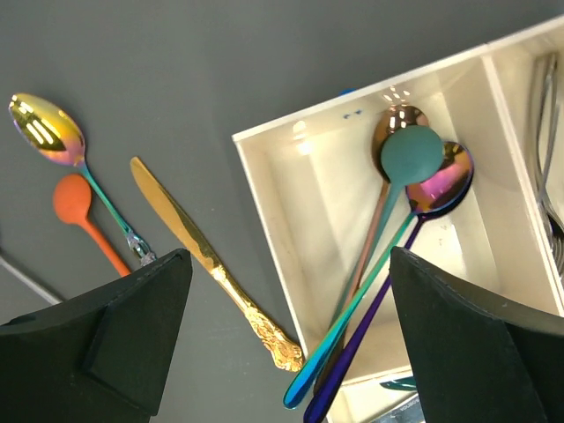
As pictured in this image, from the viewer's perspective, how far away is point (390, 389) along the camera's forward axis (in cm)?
27.2

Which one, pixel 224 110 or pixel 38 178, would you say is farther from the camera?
pixel 38 178

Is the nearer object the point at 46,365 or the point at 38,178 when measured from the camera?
the point at 46,365

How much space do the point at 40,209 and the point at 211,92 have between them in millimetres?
194

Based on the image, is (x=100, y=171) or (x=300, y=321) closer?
(x=300, y=321)

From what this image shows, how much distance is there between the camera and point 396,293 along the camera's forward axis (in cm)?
13.9

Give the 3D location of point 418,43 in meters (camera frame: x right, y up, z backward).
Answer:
(0.098, 0.125, -0.254)

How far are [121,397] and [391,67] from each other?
26.1 cm

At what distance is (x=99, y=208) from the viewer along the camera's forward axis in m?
0.303

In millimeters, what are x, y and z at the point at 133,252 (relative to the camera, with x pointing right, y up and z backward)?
(-134, -35, -301)

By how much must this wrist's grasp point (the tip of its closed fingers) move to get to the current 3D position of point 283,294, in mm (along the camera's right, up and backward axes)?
(-4, -49, -136)

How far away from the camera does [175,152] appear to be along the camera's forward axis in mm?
289

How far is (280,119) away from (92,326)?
152mm

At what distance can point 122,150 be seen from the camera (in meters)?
0.296

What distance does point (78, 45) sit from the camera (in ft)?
0.968

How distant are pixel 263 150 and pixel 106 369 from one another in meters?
0.199

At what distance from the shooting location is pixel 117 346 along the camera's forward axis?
0.286 ft

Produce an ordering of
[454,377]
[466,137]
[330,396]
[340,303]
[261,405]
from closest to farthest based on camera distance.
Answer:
[454,377] → [330,396] → [466,137] → [340,303] → [261,405]

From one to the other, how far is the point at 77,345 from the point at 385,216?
0.220 m

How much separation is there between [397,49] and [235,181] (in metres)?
0.160

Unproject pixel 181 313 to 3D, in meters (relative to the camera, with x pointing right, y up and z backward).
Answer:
(-0.042, -0.040, -0.136)

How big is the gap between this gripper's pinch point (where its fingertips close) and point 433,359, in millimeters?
68

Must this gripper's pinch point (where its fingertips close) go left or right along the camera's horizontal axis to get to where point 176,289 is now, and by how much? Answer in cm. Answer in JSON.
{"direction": "left", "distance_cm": 4.3}

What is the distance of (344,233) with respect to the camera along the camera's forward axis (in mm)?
271

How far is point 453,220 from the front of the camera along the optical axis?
0.841ft

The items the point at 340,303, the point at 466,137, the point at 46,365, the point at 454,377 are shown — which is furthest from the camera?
the point at 340,303

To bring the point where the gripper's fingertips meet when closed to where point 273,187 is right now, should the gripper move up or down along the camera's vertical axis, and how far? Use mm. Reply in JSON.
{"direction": "up", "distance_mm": 38}
